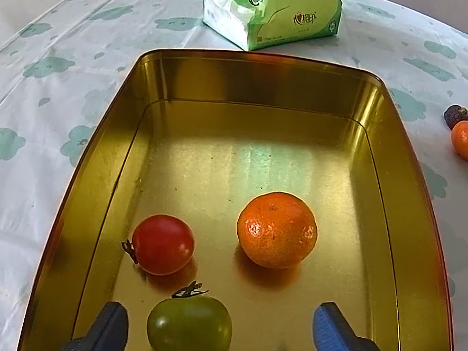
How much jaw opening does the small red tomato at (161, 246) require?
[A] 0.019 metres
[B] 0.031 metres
[B] 0.031 metres
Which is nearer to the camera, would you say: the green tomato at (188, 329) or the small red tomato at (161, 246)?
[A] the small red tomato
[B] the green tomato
[B] the green tomato
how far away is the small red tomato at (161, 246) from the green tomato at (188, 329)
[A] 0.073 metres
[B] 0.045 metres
[B] 0.045 metres
